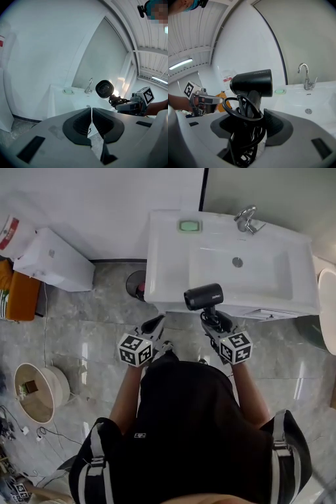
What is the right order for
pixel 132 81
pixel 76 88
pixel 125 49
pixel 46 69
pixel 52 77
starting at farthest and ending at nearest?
pixel 132 81 → pixel 125 49 → pixel 76 88 → pixel 52 77 → pixel 46 69

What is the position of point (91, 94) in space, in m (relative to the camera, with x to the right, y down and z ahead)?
(0.114, 0.175, 0.791)

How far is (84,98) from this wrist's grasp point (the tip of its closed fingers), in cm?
61.3

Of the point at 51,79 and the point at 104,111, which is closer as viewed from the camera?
the point at 104,111

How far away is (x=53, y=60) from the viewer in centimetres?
48.2

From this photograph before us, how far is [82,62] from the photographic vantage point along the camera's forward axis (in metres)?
0.773

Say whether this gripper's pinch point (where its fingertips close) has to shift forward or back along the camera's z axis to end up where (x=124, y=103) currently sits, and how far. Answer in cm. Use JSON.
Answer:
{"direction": "forward", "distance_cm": 4.4}

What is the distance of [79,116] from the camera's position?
0.220ft

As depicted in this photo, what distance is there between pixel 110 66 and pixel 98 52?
0.492 meters

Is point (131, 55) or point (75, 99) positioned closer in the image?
point (75, 99)

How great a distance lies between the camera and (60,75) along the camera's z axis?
57.3cm

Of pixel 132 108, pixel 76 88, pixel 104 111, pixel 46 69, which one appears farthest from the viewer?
pixel 76 88

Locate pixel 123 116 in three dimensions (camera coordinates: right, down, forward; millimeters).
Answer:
(55, 48, 50)

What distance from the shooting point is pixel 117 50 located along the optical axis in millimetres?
1035

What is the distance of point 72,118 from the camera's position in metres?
0.064

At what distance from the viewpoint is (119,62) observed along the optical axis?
4.145 ft

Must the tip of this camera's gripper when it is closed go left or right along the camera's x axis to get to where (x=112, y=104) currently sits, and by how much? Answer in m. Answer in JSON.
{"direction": "right", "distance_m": 0.102}

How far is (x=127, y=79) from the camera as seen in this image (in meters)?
2.005

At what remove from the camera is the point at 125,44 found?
1069 millimetres

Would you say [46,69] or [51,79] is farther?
[51,79]

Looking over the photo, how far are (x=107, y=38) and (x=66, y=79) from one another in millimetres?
1183

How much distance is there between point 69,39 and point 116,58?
1.327m

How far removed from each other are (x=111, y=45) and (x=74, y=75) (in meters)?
1.127

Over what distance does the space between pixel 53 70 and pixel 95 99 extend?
778 mm

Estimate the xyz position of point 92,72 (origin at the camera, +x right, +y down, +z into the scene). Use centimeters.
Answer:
(15.9, -22.6, 92.8)

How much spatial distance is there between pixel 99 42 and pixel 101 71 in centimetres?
59.9

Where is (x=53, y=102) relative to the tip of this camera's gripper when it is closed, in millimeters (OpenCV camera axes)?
(-261, 87, 239)
